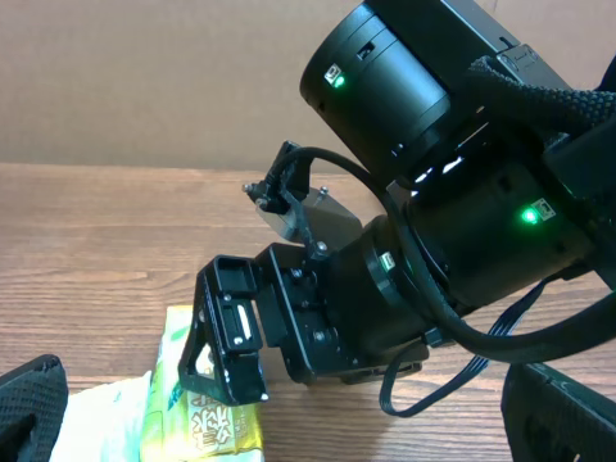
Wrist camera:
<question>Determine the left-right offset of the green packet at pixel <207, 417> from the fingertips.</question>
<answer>Maybe 3.4 cm left.</answer>
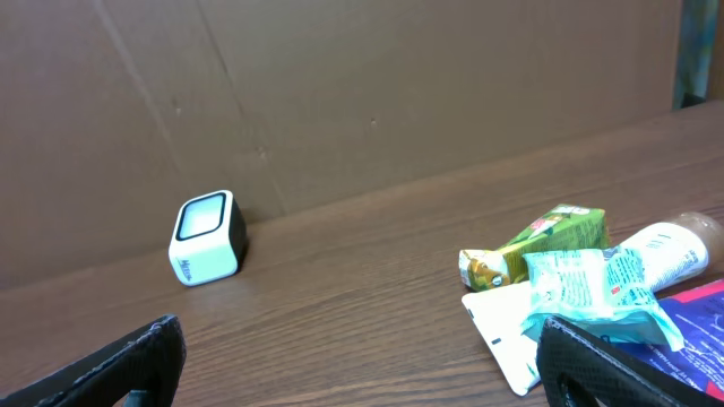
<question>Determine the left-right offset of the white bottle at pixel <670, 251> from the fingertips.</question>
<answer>Maybe 22.8 cm right.</answer>
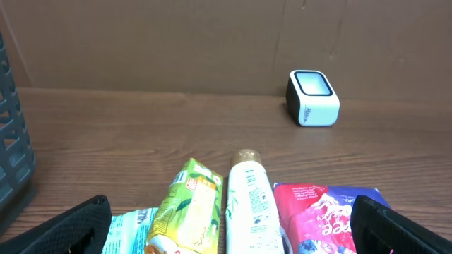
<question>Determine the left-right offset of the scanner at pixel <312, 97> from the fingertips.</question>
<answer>Maybe 17.9 cm right.</answer>
